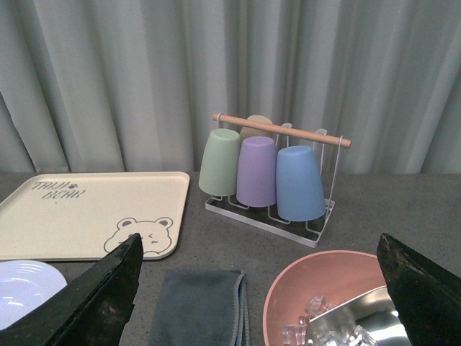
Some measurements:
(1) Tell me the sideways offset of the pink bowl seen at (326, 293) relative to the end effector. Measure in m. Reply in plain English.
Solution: The lateral offset of the pink bowl seen at (326, 293) from the gripper fingertips is 0.111 metres to the right.
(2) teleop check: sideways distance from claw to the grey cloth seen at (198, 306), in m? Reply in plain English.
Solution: The lateral offset of the grey cloth seen at (198, 306) from the gripper fingertips is 0.052 metres to the left.
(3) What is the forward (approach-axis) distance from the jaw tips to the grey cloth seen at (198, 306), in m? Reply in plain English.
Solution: For the fingertips to be even with the grey cloth seen at (198, 306), the arm must advance 0.171 metres.
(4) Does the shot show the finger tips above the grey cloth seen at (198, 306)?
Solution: Yes.
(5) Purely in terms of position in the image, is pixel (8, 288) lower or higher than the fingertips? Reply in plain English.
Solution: Pixel (8, 288) is lower in the image.
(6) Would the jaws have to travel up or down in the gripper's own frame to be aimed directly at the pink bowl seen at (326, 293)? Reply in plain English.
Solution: To aim directly at the pink bowl seen at (326, 293), the end effector must shift, in its own frame, down.
